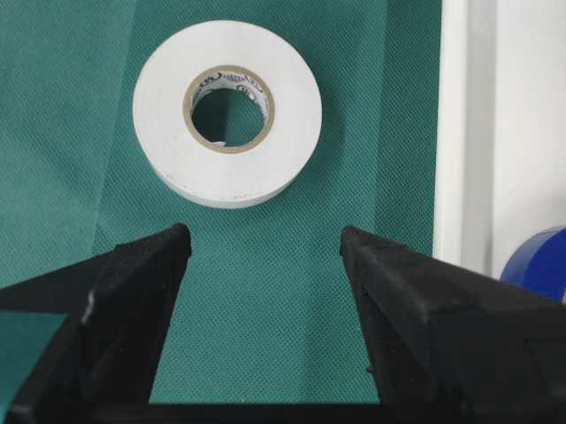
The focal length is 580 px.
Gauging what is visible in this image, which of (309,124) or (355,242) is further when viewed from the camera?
(309,124)

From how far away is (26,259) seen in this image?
230 millimetres

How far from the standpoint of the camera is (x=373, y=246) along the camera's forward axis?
0.13 metres

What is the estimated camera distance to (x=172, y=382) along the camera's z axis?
9.03 inches

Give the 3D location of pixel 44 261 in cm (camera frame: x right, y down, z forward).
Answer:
(-9.4, 1.7, 23.1)

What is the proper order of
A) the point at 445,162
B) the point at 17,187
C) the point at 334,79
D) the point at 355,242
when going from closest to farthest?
the point at 355,242, the point at 445,162, the point at 17,187, the point at 334,79

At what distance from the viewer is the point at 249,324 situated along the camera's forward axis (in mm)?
236

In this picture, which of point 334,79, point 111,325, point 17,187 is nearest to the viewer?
point 111,325

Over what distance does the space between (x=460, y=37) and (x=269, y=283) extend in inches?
4.83

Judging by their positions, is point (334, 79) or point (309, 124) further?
point (334, 79)

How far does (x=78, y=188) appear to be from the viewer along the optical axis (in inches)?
9.31

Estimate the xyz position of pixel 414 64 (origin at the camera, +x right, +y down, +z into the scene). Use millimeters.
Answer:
(61, -71, 261)

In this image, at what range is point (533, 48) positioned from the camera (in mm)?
263

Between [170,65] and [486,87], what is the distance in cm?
14.2

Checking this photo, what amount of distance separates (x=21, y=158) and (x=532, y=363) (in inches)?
8.49

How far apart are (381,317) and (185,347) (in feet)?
0.40

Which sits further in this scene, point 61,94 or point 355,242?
point 61,94

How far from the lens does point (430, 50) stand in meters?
0.26

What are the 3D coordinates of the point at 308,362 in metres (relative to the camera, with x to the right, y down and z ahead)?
(0.012, 0.059, 0.236)

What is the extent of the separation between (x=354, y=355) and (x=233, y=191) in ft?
0.28

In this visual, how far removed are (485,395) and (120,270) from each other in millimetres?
68

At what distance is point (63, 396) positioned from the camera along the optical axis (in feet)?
0.27

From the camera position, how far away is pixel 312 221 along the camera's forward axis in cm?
24.5
